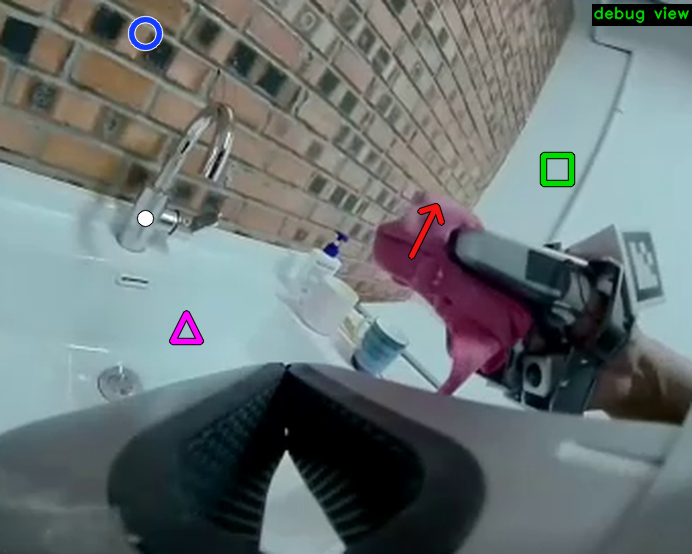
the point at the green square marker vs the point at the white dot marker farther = point at the green square marker
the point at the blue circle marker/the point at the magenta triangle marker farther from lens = point at the magenta triangle marker
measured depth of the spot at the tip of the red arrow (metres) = 0.221
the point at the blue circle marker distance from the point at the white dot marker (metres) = 0.264
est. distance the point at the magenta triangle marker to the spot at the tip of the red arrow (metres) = 0.398
